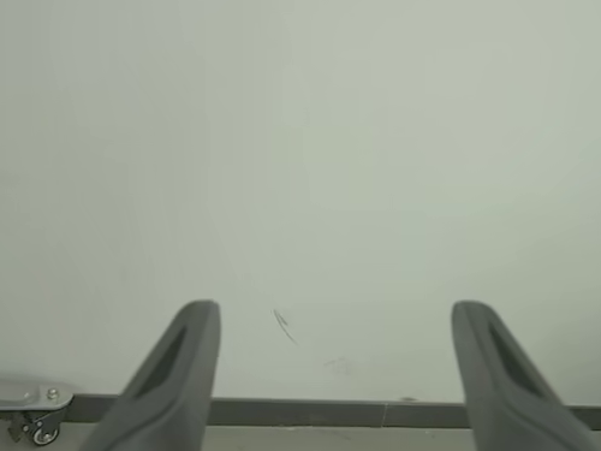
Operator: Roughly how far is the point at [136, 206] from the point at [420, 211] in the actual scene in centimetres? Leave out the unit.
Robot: 35
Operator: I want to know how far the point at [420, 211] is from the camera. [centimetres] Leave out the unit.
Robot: 75
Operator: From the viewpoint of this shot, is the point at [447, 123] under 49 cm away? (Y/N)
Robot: N
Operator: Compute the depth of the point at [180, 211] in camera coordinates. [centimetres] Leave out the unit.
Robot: 74
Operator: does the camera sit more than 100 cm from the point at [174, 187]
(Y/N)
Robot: N
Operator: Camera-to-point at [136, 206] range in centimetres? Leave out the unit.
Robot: 74
